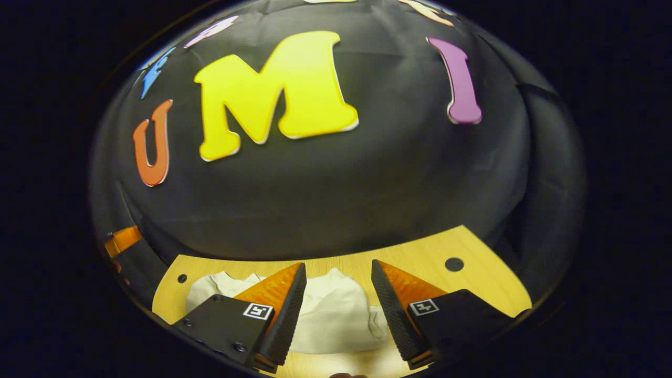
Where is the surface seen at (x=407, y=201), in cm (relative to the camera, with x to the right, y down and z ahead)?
(17.5, 2.3, 39.6)

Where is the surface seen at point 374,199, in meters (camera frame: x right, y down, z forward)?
(0.087, 0.017, 0.385)

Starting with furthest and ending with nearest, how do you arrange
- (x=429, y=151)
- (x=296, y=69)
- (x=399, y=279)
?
(x=429, y=151) → (x=296, y=69) → (x=399, y=279)

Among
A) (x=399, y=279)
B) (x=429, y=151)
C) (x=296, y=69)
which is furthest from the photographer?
(x=429, y=151)

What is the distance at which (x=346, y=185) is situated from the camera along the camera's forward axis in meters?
0.362

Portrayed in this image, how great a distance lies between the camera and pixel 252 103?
26.3 cm

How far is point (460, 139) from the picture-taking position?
0.323 meters

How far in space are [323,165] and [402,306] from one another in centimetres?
30.8

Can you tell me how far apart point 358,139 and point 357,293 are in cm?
37.1

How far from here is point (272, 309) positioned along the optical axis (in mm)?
64

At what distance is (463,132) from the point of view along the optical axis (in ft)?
1.025

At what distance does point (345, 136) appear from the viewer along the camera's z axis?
0.313m

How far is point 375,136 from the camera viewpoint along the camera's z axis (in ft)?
1.038

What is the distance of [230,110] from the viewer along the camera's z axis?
0.261m

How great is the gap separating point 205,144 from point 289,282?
0.382 metres

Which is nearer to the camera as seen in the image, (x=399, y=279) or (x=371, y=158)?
(x=399, y=279)

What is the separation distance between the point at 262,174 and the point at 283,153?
0.231ft

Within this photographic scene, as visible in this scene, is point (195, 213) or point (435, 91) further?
point (195, 213)

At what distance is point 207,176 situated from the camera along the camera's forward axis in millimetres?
320

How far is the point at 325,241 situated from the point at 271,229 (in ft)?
0.481

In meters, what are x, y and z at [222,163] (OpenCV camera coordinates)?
(-0.259, -0.077, 0.312)

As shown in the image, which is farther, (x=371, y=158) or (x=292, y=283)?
(x=371, y=158)

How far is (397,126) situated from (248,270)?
58.5cm
